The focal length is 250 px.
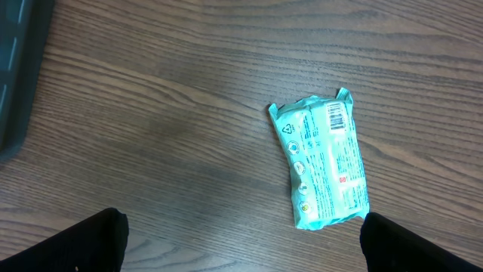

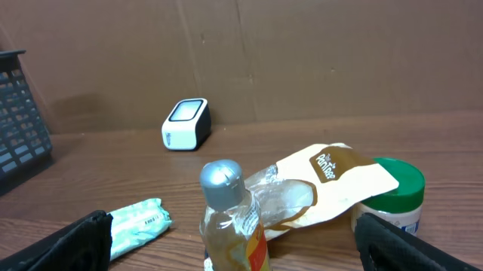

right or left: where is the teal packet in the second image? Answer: Left
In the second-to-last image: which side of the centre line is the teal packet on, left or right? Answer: Right
